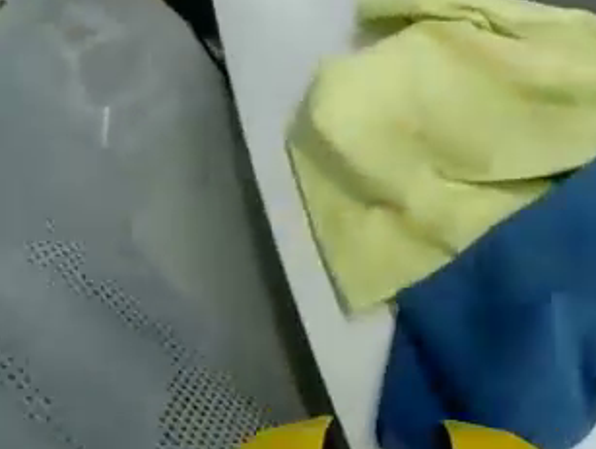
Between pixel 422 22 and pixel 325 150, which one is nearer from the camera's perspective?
pixel 325 150

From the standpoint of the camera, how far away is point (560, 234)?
15.6cm

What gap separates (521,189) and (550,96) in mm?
89

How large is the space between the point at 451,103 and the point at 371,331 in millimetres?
150

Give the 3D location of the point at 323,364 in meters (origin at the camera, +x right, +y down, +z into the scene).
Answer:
(0.009, 0.059, 0.167)

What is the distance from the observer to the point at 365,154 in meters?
0.21

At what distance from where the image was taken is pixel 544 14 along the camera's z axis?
285 millimetres

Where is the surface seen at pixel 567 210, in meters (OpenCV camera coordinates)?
(0.125, -0.008, 0.163)

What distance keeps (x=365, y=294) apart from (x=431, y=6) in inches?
8.61

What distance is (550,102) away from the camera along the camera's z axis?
222mm

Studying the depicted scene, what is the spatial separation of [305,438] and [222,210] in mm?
168

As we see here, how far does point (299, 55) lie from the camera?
307 millimetres

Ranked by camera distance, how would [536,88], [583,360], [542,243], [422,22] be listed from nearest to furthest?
[583,360]
[542,243]
[536,88]
[422,22]

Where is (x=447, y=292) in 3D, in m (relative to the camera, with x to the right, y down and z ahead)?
(0.062, 0.028, 0.162)

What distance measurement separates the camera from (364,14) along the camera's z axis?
0.29 meters

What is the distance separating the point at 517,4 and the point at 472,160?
0.681 ft

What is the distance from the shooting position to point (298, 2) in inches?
14.64

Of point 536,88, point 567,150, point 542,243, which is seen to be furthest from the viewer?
point 536,88

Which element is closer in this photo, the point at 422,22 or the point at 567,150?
the point at 567,150

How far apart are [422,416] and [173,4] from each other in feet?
3.87

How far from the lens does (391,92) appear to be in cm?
23.8

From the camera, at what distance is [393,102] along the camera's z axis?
0.779 ft

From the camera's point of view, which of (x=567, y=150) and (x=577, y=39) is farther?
(x=577, y=39)
